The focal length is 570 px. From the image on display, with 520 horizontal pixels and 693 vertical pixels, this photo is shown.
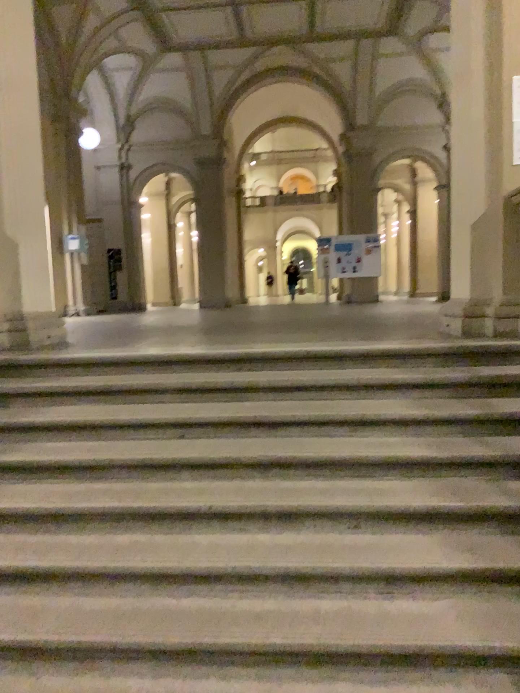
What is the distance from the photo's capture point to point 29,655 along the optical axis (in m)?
2.52

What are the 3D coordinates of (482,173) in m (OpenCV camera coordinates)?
(1.65, -1.22, 4.24)

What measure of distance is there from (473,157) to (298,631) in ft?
11.6

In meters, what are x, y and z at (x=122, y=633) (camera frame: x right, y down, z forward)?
(-0.54, 1.15, 2.25)

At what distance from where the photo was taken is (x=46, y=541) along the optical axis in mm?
2533

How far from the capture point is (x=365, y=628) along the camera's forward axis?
85.0 inches

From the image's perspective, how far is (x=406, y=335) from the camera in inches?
159

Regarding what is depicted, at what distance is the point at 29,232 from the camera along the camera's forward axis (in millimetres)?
4734

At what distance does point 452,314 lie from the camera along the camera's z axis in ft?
14.1

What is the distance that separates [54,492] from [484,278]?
3313 mm

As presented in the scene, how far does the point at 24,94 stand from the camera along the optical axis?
4734 millimetres

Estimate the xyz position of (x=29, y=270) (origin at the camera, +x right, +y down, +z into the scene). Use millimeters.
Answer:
(-1903, -567, 4777)

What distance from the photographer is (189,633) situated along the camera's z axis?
2232 millimetres

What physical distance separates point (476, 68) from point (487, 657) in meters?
3.85

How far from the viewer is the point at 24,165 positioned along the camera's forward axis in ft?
15.4
